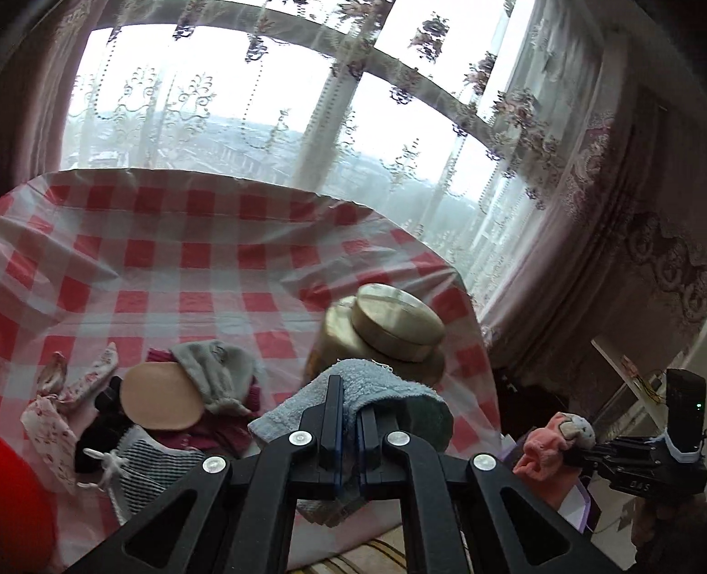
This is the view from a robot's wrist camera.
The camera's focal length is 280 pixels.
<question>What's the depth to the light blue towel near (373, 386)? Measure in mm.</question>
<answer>97 mm</answer>
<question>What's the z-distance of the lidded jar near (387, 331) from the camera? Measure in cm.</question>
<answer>23.4 cm</answer>
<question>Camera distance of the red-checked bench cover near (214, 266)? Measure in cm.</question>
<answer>47.7 cm</answer>
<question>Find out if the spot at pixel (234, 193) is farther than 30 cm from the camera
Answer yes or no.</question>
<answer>yes</answer>
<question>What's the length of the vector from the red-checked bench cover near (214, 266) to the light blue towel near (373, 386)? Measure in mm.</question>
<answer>470 mm</answer>
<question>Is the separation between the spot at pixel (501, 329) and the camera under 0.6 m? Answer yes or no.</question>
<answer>no</answer>
